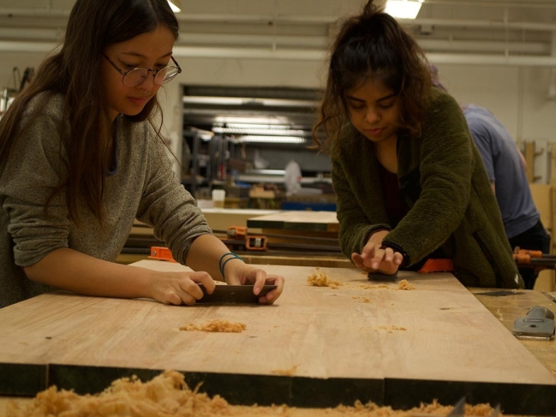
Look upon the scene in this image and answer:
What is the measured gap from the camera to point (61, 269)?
56.9 inches

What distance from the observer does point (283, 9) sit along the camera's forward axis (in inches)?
343

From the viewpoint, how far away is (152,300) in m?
1.44

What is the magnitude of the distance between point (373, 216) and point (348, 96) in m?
0.45

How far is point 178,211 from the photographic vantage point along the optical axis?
183 centimetres

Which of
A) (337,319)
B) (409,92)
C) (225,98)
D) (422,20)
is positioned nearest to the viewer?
(337,319)

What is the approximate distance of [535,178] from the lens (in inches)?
332

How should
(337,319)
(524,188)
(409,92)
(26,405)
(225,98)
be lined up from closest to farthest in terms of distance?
(26,405)
(337,319)
(409,92)
(524,188)
(225,98)

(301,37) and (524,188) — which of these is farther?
(301,37)

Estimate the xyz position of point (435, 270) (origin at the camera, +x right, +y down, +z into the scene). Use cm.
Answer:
(53, 21, 215)

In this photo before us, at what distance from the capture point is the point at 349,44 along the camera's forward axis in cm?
202

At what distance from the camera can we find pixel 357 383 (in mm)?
866

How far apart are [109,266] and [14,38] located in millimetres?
8517

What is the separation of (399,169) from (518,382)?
4.24ft

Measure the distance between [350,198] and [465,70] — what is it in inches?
269

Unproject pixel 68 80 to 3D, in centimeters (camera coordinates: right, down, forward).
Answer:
(-49, -30, 150)

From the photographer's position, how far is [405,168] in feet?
6.86

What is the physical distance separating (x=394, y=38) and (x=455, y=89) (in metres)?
6.89

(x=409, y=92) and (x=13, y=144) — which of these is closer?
(x=13, y=144)

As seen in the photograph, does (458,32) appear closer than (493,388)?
No

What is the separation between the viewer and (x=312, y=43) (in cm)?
852

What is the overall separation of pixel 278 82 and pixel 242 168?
508cm

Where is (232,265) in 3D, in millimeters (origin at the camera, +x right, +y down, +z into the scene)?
(-116, 147, 1637)
